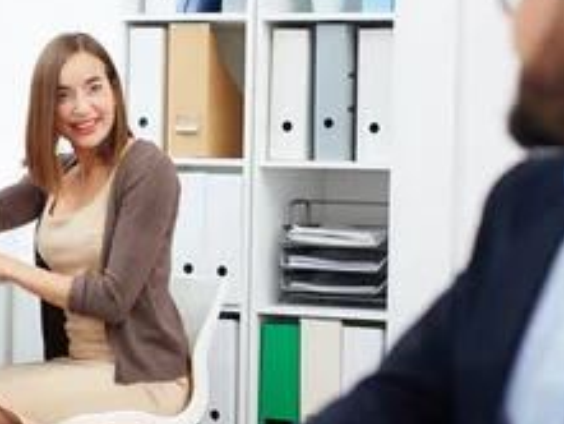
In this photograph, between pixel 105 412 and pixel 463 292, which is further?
pixel 105 412

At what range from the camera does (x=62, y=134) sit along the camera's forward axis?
424 centimetres

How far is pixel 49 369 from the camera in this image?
4.06 metres

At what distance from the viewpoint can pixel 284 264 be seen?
4.68 metres

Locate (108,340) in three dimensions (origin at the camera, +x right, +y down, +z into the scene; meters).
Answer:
(-0.40, 0.29, 4.10)

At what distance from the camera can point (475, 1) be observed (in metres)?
4.75

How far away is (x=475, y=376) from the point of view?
1.63m

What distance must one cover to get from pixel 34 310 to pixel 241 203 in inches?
27.7

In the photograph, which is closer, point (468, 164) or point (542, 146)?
point (542, 146)

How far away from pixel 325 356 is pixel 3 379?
3.13ft

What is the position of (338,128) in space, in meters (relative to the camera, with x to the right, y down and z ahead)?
(0.14, -0.21, 4.61)

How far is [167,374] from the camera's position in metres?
4.09

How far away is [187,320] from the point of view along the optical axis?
169 inches

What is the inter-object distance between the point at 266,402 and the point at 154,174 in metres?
0.86

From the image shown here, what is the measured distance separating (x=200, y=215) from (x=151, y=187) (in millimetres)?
653

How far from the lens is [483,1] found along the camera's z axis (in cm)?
474

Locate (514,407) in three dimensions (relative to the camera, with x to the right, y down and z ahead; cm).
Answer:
(21, 17, 161)

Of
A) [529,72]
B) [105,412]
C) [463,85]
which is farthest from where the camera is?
[463,85]

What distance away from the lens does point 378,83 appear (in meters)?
4.56

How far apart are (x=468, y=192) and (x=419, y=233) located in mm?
236

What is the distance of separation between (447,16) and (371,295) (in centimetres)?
75

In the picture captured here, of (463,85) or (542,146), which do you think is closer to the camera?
(542,146)

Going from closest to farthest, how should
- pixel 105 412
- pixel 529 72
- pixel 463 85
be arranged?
pixel 529 72
pixel 105 412
pixel 463 85
